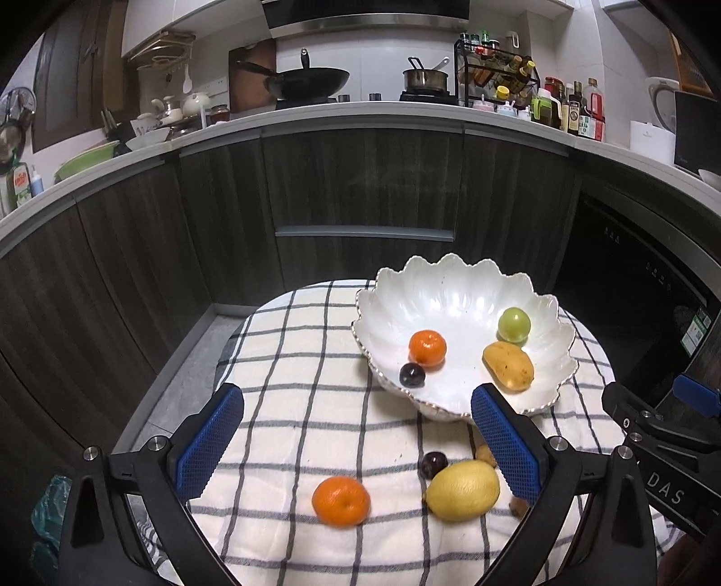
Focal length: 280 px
Is the width of the round orange tangerine at (426, 346) greater than 29 mm? Return a boolean.

True

To bring the checked cloth at (316, 420) to the dark grape at (434, 462), is the motion to the right or to the left in the image?

right

Which way, left or right, should the round orange tangerine at (426, 346) be dragged across the image to reach the checked cloth at (316, 420)?

left

To get the dark grape at (434, 462) to the round orange tangerine at (426, 346), which way does it have to go in the frame: down or up?

up

